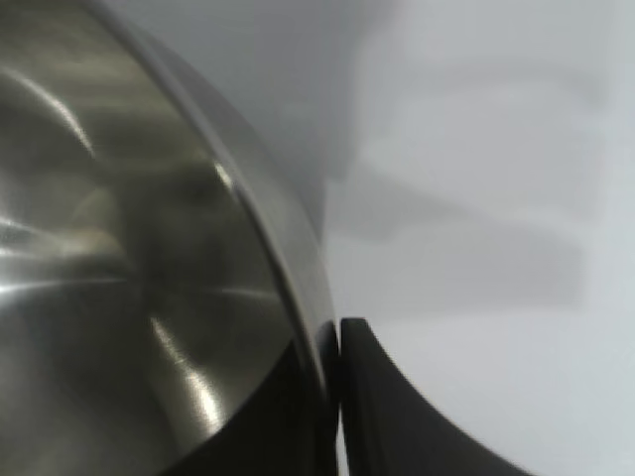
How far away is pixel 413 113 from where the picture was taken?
19.4 centimetres

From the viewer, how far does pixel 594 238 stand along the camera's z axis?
0.18 meters

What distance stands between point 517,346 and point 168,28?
0.19 m

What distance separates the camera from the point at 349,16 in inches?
7.74

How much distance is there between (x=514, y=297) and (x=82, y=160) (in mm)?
158

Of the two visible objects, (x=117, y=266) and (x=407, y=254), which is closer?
(x=117, y=266)

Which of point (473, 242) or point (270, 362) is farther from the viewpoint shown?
point (473, 242)

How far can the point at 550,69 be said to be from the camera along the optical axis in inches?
7.01

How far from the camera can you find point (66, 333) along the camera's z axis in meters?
0.17

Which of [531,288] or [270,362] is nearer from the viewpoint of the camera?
[270,362]

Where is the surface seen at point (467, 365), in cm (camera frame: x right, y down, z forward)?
(5.7, 5.4, 19.8)

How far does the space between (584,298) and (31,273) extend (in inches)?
7.58

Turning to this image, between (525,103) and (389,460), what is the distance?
5.97 inches

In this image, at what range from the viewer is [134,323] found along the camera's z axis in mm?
171

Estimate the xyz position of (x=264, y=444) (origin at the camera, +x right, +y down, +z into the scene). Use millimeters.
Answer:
(-8, 30, 70)

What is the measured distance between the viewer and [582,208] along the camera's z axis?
0.18 meters

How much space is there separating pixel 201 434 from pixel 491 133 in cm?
14.3

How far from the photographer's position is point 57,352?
17.4 cm

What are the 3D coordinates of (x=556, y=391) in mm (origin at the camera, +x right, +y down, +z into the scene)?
(86, 60, 189)

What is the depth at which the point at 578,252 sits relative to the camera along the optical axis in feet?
0.60

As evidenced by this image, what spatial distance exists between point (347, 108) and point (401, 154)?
0.03m
